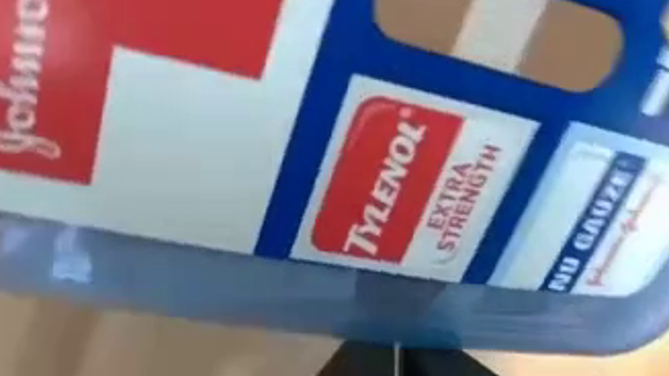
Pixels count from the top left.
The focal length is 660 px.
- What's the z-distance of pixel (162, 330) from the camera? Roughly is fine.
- Depth: 16 cm.
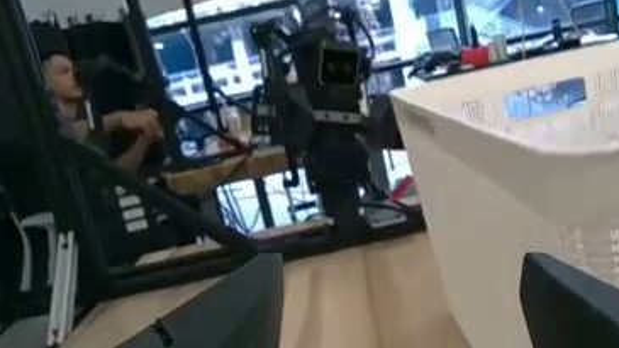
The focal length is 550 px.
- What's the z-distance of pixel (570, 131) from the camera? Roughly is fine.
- Depth: 50 cm.
